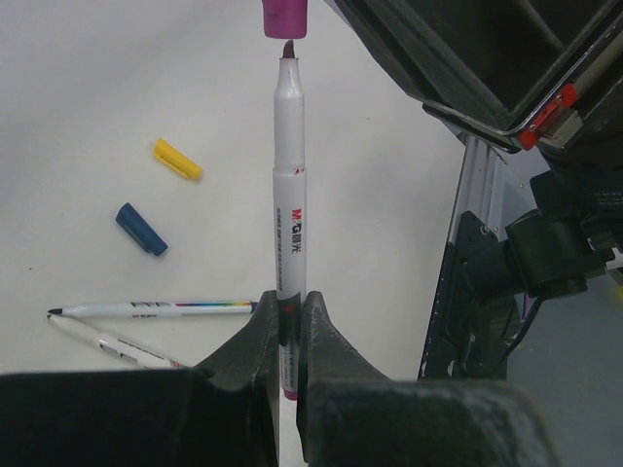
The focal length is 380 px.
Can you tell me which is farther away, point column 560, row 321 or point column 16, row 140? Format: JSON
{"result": "point column 560, row 321"}
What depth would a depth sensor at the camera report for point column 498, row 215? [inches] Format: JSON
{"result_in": 22.7}
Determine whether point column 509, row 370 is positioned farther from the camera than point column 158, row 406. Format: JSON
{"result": true}
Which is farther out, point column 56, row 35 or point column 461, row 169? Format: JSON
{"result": "point column 461, row 169"}
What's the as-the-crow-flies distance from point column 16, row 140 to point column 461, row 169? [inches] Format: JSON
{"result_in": 21.2}
